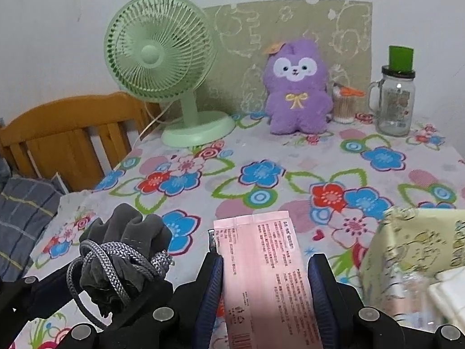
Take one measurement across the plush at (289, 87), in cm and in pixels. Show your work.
True size ≈ 12.5 cm
Edges: (266, 89), (326, 84)
Size in the image = √((326 - 266)² + (89 - 84)²) = 60 px
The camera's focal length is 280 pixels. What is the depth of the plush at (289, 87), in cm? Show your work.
Distance from the camera = focal length · true size / size in the image = 280 · 12.5 / 60 = 58.3 cm
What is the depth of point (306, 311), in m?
0.105
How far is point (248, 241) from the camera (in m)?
0.129
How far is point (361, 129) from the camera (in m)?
0.568
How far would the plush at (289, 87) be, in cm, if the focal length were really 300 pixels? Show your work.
Distance from the camera = focal length · true size / size in the image = 300 · 12.5 / 60 = 62.5 cm
